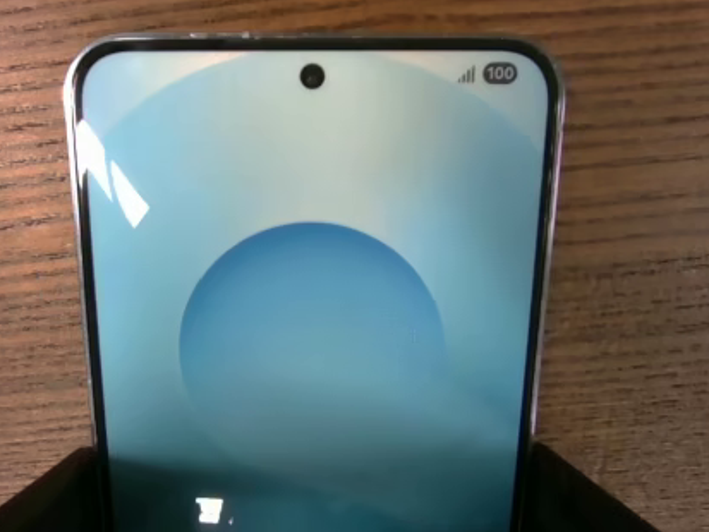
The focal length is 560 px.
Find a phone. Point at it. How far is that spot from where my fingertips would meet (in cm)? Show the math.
Where the fingertips would meet: pixel (306, 478), depth: about 9.5 cm
Phone: pixel (316, 174), depth: about 8.2 cm
Ahead = object depth - fingertip depth = 8.2 - 9.5 = -1.3 cm
Right of the fingertips: about 0.2 cm
Down from the fingertips: about -4.9 cm
Distance = sqrt(ahead^2 + right^2 + down^2) = sqrt((-1.3)^2 + 0.2^2 + (-4.9)^2) = 5.1 cm
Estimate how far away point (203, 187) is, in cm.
8.2
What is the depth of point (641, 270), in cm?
9.2
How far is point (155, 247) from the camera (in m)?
0.084
